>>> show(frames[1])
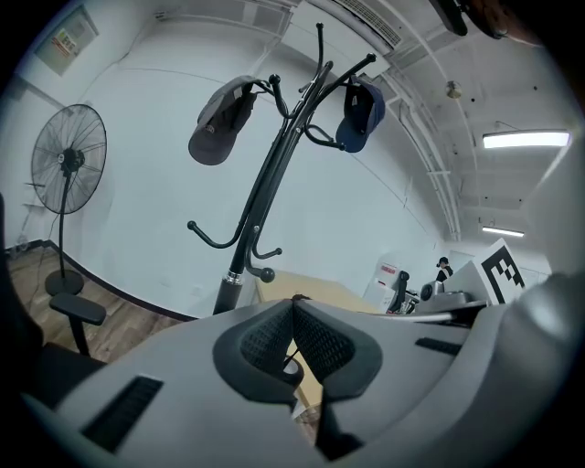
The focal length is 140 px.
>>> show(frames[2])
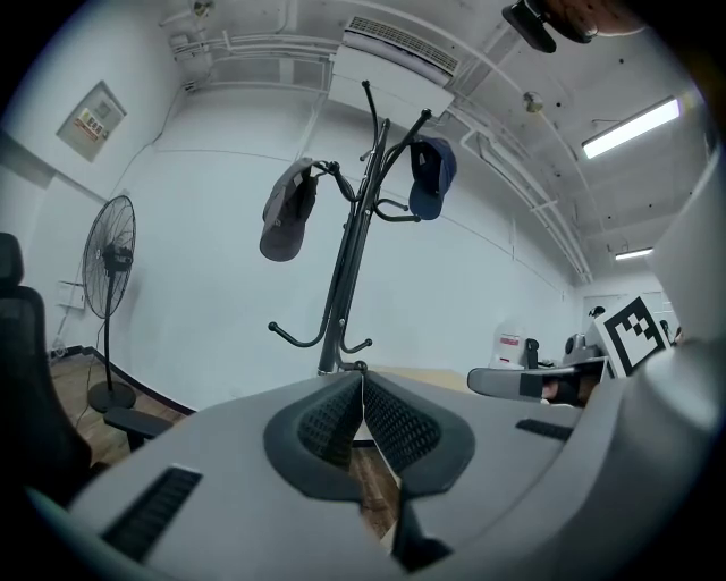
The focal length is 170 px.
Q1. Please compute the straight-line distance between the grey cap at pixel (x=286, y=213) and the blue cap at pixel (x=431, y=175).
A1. 0.464 m

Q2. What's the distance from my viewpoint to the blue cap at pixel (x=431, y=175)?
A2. 0.471 m

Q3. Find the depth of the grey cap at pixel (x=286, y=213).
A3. 0.441 m

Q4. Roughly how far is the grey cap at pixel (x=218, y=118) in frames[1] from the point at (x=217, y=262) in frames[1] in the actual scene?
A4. 1.056 m

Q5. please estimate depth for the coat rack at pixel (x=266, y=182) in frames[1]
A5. 0.294 m

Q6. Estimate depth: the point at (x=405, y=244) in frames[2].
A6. 1.403 m

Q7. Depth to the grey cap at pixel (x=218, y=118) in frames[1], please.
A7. 0.302 m

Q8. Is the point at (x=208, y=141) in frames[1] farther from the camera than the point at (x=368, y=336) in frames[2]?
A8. Nope

